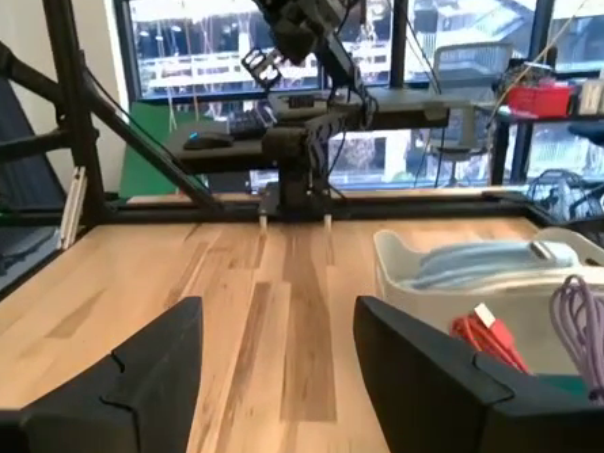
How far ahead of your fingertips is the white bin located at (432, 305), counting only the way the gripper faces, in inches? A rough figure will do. 8 inches.
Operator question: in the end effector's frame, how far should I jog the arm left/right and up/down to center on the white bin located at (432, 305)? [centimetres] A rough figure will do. The gripper should go 14 centimetres to the right and 12 centimetres down.
